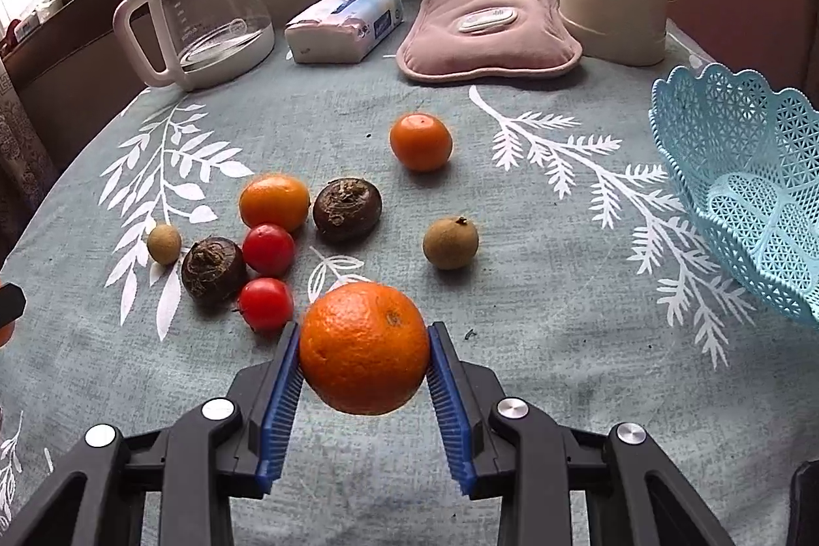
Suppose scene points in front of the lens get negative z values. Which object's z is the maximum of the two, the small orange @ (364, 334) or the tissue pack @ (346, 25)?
The small orange.
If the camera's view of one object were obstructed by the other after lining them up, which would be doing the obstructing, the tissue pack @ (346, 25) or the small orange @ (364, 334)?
The small orange.
